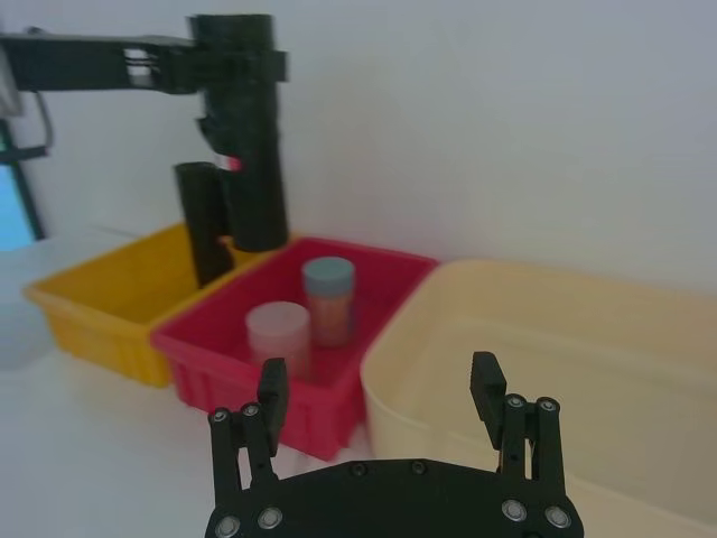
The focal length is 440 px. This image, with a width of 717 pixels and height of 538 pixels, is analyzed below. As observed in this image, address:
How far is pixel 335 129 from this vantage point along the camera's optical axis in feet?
1.67

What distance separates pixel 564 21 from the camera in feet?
1.21

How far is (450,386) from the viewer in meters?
0.41

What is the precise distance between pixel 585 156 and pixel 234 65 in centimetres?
32.0

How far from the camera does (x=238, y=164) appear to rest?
0.33 meters

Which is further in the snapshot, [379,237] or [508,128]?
[379,237]

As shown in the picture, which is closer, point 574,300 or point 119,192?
point 574,300

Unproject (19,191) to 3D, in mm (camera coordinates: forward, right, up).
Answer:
(717, -561, 128)

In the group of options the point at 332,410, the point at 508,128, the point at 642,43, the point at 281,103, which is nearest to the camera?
the point at 332,410

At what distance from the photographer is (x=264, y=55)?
11.76 inches

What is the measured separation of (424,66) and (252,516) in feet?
1.42

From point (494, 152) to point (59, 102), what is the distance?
0.62 metres

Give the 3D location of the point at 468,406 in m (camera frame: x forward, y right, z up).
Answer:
(0.388, 0.095, -0.121)

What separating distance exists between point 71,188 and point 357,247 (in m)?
0.52

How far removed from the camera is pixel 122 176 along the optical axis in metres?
0.66

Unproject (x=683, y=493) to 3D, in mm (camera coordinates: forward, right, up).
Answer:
(313, 232, -161)

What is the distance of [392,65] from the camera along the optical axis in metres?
0.45

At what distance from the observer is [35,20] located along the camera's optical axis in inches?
23.52

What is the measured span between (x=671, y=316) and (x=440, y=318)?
0.719 ft

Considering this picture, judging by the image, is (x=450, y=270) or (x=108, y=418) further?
(x=450, y=270)

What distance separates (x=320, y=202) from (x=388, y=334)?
256mm

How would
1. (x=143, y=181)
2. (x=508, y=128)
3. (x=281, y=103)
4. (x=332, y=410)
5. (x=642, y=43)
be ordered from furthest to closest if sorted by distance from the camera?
(x=143, y=181)
(x=281, y=103)
(x=508, y=128)
(x=642, y=43)
(x=332, y=410)

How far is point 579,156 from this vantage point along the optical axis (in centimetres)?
41.3
